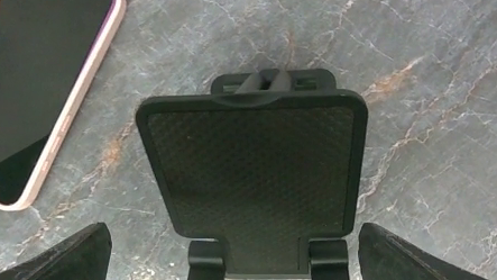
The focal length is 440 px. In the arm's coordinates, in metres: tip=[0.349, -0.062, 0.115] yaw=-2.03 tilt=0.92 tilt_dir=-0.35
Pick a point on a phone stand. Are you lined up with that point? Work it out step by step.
Phone stand: at (255, 160)
Going straight down, the gripper lands at: (240, 230)
Error right in the picture ≈ 0.008 m
Error up in the picture ≈ 0.024 m
Picture right, in the arm's axes = (cos(yaw), sin(yaw)) = (cos(-2.03), sin(-2.03)) = (-0.443, -0.896)
Picture up, in the arm's axes = (-sin(yaw), cos(yaw)) = (0.896, -0.443)
Move = error right * picture right + error up * picture up = 0.008 * (-0.443, -0.896) + 0.024 * (0.896, -0.443) = (0.018, -0.018) m
New position = tip + move = (0.349, -0.062) + (0.018, -0.018) = (0.367, -0.080) m
Distance to move = sqrt(0.018^2 + (-0.018)^2) = 0.025 m
Lined up (within 0.02 m)? 0.025 >= 0.02, so no
